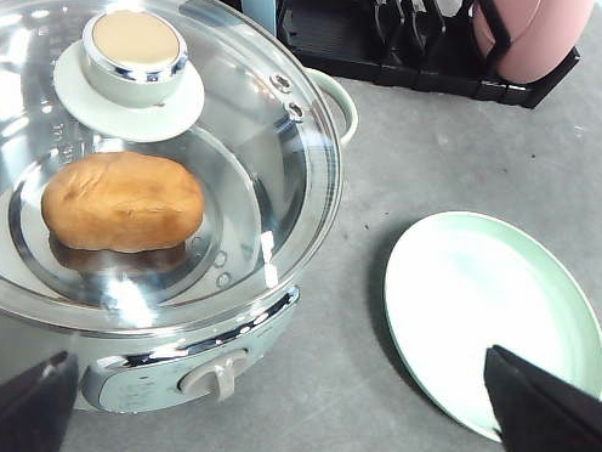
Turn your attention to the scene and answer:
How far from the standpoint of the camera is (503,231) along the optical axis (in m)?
0.520

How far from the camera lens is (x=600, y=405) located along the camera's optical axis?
87 millimetres

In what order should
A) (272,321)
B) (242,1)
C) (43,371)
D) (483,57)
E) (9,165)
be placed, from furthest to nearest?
(483,57)
(242,1)
(9,165)
(272,321)
(43,371)

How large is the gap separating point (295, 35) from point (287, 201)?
0.296 metres

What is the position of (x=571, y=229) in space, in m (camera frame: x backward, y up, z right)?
(-0.577, -0.003, 0.278)

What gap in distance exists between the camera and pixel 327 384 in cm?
40.1

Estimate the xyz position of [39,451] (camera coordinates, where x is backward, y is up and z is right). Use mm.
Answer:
(-92, -38, -44)

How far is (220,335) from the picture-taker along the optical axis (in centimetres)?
27.2

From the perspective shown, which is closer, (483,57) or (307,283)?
(307,283)

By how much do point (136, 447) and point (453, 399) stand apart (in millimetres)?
234

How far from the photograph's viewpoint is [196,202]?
33.7cm

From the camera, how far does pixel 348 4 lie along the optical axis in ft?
2.089

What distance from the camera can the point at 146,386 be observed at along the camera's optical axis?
0.892 feet

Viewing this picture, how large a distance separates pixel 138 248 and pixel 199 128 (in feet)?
0.394

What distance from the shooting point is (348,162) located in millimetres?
529

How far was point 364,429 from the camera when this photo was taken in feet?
1.288

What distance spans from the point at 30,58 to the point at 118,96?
5.03 inches

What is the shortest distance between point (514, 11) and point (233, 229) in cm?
39.1

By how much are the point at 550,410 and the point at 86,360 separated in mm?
213

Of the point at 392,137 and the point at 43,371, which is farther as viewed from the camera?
the point at 392,137

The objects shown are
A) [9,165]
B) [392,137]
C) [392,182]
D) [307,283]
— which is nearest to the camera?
[9,165]

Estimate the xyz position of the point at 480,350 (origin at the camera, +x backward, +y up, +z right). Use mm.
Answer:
(-458, -103, 147)
